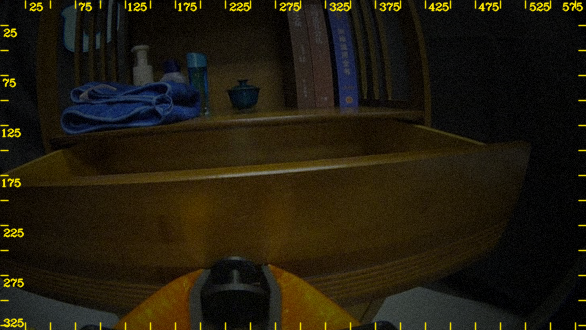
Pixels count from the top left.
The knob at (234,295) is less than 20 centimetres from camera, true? Yes.
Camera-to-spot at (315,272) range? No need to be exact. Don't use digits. Fourteen centimetres.
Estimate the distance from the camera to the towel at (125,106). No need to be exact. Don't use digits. Twenty-seven centimetres.
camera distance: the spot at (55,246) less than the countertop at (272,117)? Yes.
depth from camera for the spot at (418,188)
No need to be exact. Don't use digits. Fourteen centimetres.
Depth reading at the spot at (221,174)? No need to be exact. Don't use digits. Twelve centimetres.
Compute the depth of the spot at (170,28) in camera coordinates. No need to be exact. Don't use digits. Fifty-one centimetres.
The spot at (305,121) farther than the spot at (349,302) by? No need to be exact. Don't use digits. Fourteen centimetres.
